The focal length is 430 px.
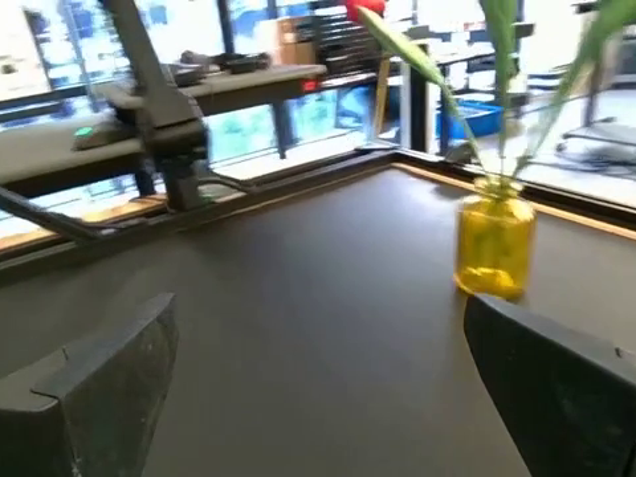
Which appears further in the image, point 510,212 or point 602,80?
point 602,80

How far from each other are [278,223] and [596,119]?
154.29 inches

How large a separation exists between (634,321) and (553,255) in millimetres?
107

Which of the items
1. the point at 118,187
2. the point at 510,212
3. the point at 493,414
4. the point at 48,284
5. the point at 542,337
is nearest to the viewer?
the point at 542,337

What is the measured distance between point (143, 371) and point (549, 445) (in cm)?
7.8

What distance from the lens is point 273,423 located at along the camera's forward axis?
0.293 metres

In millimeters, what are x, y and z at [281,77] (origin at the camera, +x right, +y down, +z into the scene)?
(-84, -366, 981)

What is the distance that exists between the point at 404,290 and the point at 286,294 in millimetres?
113

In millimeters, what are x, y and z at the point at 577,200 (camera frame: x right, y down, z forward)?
(300, -44, 519)

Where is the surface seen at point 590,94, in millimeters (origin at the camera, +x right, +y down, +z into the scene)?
(2117, -1122, 3484)

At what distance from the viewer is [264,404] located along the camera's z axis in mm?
307

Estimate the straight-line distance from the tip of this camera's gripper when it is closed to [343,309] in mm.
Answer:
294

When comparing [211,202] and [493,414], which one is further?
[211,202]

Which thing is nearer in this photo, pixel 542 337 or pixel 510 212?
pixel 542 337

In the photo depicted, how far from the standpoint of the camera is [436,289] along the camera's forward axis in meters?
0.415

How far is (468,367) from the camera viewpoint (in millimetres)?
324

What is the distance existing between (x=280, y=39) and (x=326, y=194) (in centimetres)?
188.3

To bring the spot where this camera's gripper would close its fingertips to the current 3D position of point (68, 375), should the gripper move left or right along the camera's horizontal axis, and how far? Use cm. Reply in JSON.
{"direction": "left", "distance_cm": 4.2}

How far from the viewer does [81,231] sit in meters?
0.535

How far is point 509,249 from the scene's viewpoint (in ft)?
1.210

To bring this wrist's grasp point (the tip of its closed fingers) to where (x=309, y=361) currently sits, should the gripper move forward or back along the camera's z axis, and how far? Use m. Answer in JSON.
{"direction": "forward", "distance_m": 0.233}

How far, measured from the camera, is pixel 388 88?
2630mm

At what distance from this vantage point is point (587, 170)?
2.953 meters

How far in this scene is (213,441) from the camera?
282 millimetres

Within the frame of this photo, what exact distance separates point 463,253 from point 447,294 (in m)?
0.042

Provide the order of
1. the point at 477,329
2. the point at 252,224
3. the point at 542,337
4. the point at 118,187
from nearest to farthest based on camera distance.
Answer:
the point at 542,337 < the point at 477,329 < the point at 252,224 < the point at 118,187

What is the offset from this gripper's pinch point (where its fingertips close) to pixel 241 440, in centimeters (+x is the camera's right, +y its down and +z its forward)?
(-5.4, 11.4, 17.2)
